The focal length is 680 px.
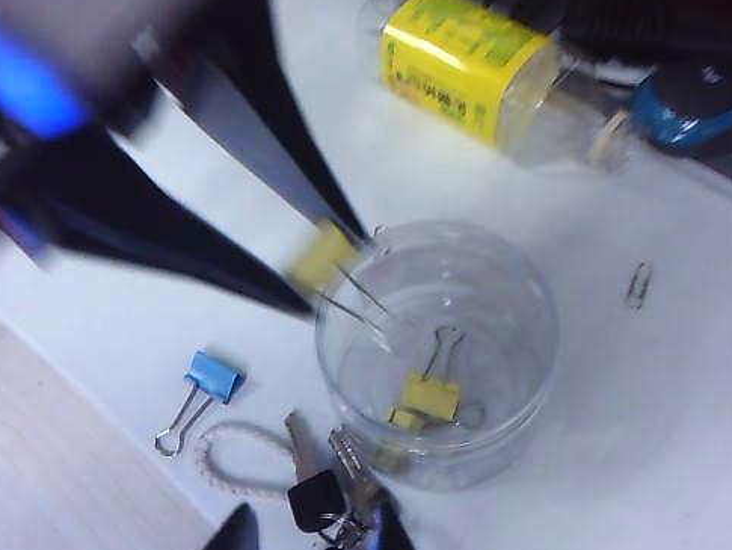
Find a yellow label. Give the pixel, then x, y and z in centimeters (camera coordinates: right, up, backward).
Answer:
(474, 73), at (5.8, 10.7, -35.8)

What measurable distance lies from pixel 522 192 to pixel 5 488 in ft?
1.077

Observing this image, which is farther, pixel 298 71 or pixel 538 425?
pixel 298 71

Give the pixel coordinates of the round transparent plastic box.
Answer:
(439, 352)

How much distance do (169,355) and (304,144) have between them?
188mm

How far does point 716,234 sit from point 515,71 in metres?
0.136

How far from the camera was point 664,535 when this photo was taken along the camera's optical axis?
288 millimetres

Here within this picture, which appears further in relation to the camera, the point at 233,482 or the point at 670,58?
the point at 670,58

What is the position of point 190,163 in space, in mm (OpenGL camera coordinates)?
(-106, 67, -416)

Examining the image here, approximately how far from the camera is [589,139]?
1.155 ft

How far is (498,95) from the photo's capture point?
13.94 inches

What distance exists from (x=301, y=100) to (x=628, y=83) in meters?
0.202

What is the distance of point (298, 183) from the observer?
21.3 centimetres

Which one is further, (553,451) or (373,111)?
(373,111)

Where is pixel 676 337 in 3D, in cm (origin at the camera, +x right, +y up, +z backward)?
(15.0, -3.0, -33.0)

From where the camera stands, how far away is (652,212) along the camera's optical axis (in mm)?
368

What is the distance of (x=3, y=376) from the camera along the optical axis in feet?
1.387

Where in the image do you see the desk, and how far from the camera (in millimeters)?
(646, 487), 298 millimeters

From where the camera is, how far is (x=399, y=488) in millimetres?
308

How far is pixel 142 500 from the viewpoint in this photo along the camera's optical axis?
0.377 m
